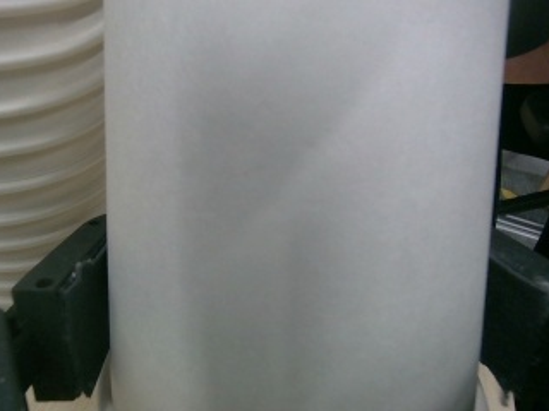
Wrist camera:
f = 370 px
The camera sees point <114, 211> at a depth of 7 centimetres.
The camera's distance to point <517, 319> comes out to 7 centimetres.
The camera depth at point <67, 148> is 10 centimetres.
From the camera's viewpoint, the farther of point <510, 206> and point <88, 281> is point <510, 206>.
Measured from the camera, point <198, 64> is 5 centimetres away.
The z-distance from the camera to point <307, 115> is 5 centimetres.
In the real scene, point <307, 115> and point <88, 281> are separated by 5 centimetres, point to point.
